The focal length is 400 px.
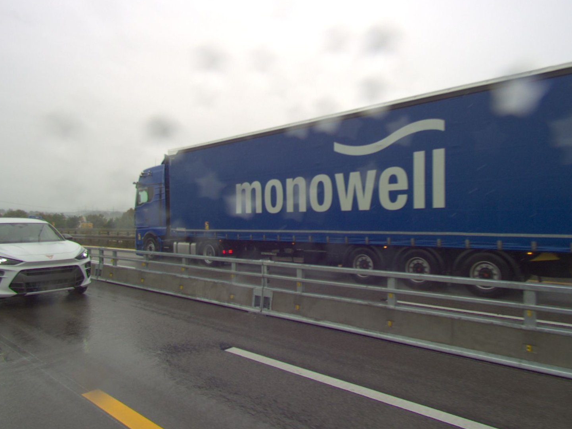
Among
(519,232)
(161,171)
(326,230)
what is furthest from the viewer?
(161,171)

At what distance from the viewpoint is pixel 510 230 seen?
7230mm

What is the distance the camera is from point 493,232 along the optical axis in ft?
24.0

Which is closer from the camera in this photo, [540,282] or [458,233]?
[540,282]

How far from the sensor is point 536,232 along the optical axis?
271 inches

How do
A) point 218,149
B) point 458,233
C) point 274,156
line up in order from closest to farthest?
1. point 458,233
2. point 274,156
3. point 218,149

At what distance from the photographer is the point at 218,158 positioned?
12456 mm

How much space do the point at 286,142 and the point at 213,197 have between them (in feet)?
11.1

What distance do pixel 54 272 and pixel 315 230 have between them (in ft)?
19.5

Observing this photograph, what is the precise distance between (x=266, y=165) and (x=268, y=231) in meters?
1.78

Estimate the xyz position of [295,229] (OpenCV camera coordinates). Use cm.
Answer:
(24, 38, 1045)

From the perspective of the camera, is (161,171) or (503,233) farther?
(161,171)

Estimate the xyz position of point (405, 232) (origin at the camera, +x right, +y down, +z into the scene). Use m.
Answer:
(2.54, 0.38, 8.43)

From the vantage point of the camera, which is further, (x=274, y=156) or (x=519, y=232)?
(x=274, y=156)

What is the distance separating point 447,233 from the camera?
25.8 feet

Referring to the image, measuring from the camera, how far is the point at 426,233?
8.17 metres

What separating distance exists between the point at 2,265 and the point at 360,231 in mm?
7408

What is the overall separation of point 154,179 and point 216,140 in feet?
12.1

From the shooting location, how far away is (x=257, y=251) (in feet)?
37.5

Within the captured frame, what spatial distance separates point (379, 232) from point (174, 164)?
340 inches

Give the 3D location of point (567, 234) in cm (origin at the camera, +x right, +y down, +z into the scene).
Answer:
(465, 33, 663)

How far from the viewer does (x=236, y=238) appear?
1163 cm

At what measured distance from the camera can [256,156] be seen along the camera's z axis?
37.0ft
